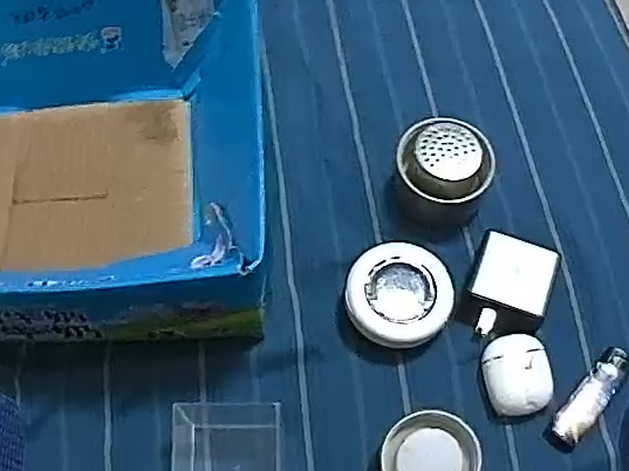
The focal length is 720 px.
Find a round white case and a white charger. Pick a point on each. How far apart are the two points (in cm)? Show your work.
Round white case: pixel (398, 294), depth ≈ 47.7 cm
White charger: pixel (514, 272), depth ≈ 47.8 cm
Gap in the image plane ≈ 8.2 cm
Depth gap = 47.8 − 47.7 = 0.1 cm
Total distance = √(gap in the image plane² + depth gap²) = √(8.2² + 0.1²) = 8.2 cm
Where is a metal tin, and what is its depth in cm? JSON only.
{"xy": [445, 156], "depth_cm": 49.5}
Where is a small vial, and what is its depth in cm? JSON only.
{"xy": [590, 396], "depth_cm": 44.7}
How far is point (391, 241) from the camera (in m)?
0.52
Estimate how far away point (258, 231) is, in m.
0.40
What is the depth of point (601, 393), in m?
0.45
